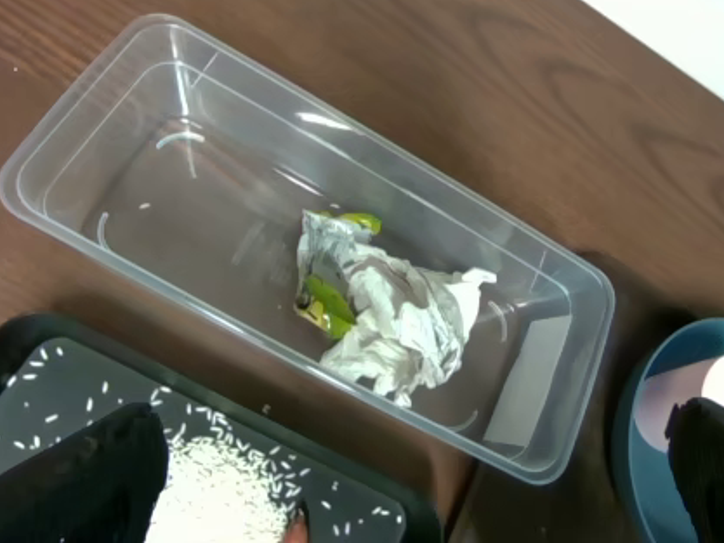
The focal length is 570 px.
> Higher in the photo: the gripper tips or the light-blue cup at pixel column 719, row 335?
the light-blue cup at pixel column 719, row 335
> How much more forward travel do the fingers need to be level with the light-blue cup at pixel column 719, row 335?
291 mm
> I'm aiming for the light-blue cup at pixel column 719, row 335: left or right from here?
right
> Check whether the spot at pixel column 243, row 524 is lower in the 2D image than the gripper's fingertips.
yes
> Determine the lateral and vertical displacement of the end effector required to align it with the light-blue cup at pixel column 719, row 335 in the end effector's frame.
right: 241 mm, down: 196 mm
